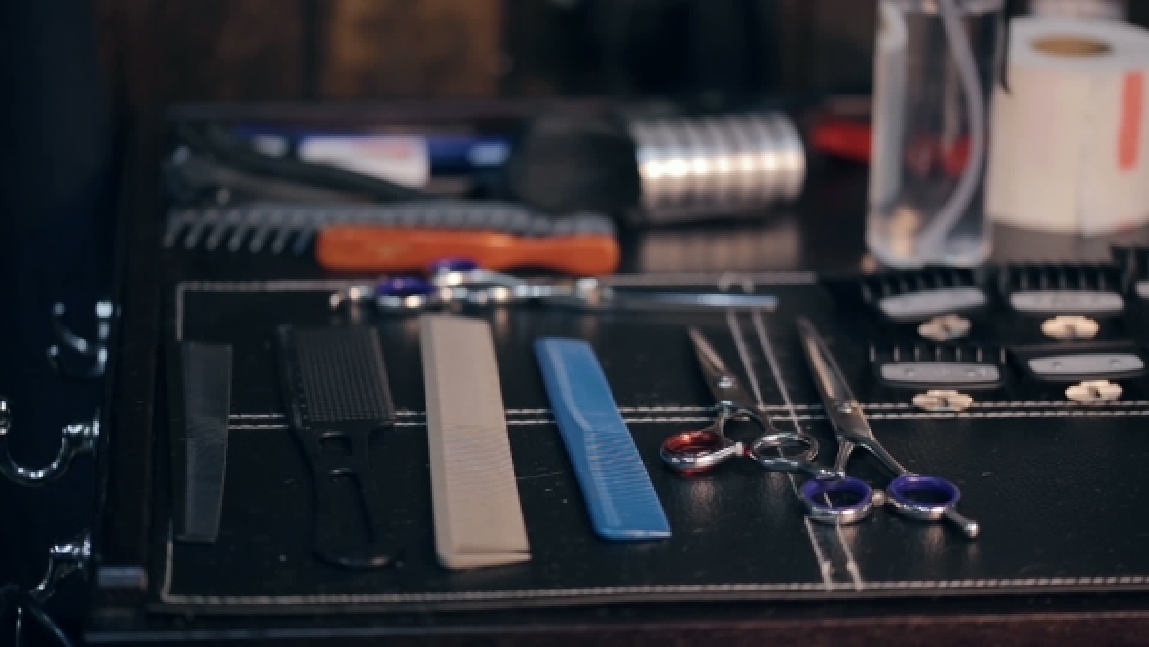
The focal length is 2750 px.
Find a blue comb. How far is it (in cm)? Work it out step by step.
Position in the image: (600, 445)
Edges: (554, 340), (641, 538)
Span in pixels = √((641 - 554)² + (538 - 340)²) = 216 px
Real span ≈ 8.9 cm
Distance from the camera = focal length · real span / span in pixels = 2750 · 8.9 / 216 = 113.3 cm
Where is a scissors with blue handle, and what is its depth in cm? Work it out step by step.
Position in the image: (861, 435)
Edges: (799, 320), (968, 536)
Span in pixels = √((968 - 799)² + (536 - 320)²) = 274 px
Real span ≈ 10.9 cm
Distance from the camera = focal length · real span / span in pixels = 2750 · 10.9 / 274 = 109.4 cm
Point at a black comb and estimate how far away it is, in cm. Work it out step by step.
Position in the image: (339, 435)
Edges: (324, 328), (357, 568)
Span in pixels = √((357 - 324)² + (568 - 328)²) = 242 px
Real span ≈ 10.1 cm
Distance from the camera = focal length · real span / span in pixels = 2750 · 10.1 / 242 = 114.8 cm
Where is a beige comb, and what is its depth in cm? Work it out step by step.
Position in the image: (468, 447)
Edges: (450, 316), (485, 566)
Span in pixels = √((485 - 450)² + (566 - 316)²) = 252 px
Real span ≈ 10.3 cm
Distance from the camera = focal length · real span / span in pixels = 2750 · 10.3 / 252 = 112.4 cm
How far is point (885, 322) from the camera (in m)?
1.25
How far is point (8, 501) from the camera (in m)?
1.32
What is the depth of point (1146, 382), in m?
1.21
